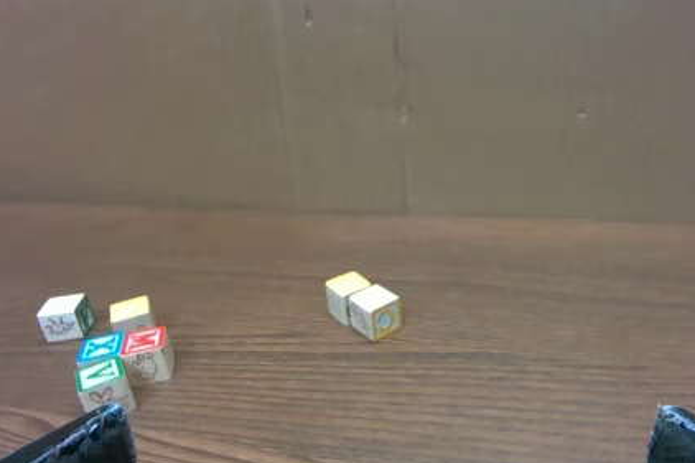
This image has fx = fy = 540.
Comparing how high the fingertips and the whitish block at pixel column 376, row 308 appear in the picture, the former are lower.
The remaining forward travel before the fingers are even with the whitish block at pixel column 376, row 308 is 28.5cm.
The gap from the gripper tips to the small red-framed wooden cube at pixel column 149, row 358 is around 34.8cm.
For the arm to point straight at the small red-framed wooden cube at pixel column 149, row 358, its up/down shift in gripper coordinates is 17.1cm down.
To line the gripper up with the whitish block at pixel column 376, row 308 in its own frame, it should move 1.1cm to the left and 15.2cm down.
